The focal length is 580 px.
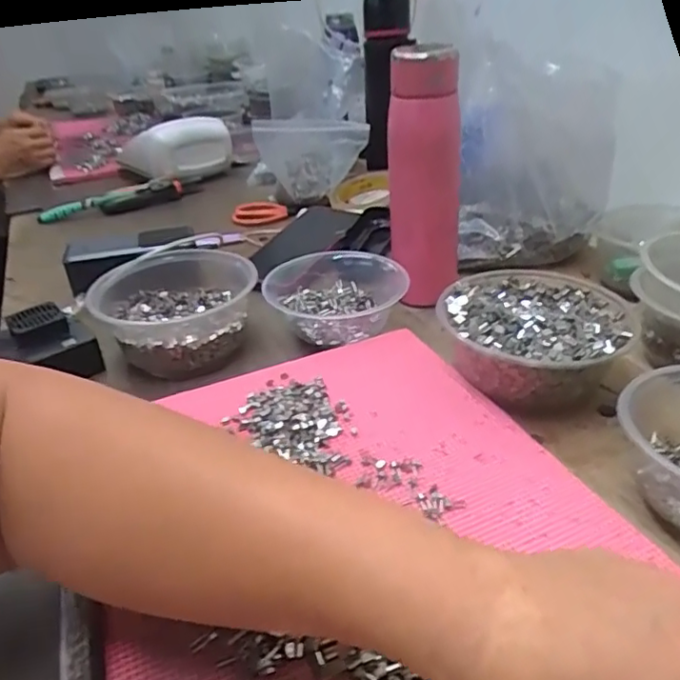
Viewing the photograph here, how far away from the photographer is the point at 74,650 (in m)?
0.264

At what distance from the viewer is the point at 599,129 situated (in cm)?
52.1

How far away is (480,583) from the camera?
7.44 inches

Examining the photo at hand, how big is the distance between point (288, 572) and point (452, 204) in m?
0.406

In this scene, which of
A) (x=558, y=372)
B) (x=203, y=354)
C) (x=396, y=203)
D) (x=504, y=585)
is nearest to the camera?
(x=504, y=585)

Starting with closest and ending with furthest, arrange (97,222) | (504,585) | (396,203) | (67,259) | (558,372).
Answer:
(504,585) < (558,372) < (396,203) < (67,259) < (97,222)

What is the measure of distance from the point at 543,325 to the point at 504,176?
29.5 centimetres

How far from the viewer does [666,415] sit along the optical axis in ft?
1.250

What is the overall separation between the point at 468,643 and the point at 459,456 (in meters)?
0.193

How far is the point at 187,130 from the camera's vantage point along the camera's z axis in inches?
36.10

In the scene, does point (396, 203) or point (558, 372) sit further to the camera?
point (396, 203)

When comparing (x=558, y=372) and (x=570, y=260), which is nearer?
(x=558, y=372)

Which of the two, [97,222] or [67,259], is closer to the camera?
[67,259]

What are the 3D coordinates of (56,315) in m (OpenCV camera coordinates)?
(-0.235, -0.020, 0.484)

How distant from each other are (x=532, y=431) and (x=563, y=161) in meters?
0.308

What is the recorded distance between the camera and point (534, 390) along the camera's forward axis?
39.7 cm

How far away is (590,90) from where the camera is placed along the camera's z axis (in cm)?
50.1

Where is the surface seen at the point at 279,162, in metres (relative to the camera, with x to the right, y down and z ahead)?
(-0.092, -0.271, 0.889)

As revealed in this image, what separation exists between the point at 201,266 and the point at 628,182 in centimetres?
41.5

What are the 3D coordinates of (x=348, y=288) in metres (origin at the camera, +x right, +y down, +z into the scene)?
(0.008, -0.049, 0.546)

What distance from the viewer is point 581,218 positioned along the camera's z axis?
586 mm

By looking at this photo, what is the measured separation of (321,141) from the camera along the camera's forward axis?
85.7 centimetres

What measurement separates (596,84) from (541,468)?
0.336 meters
